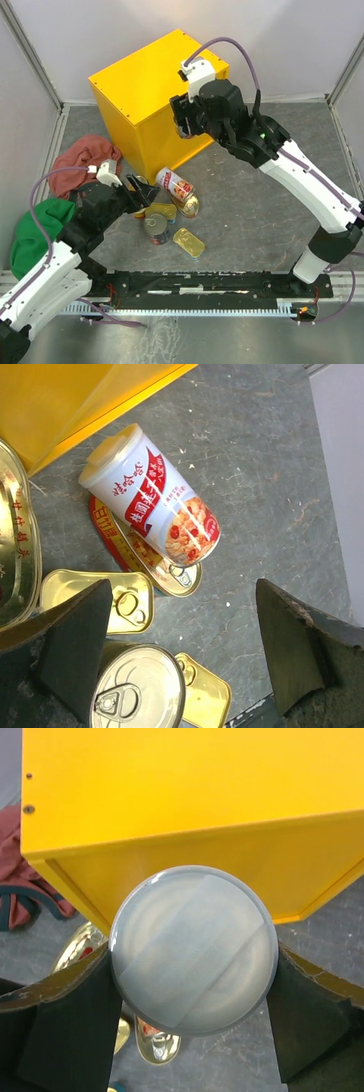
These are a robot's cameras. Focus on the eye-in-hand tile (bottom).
Ignore everything else; how wide is the tall white-topped can at 194,948?
A. 10.8 centimetres
B. 6.8 centimetres
B

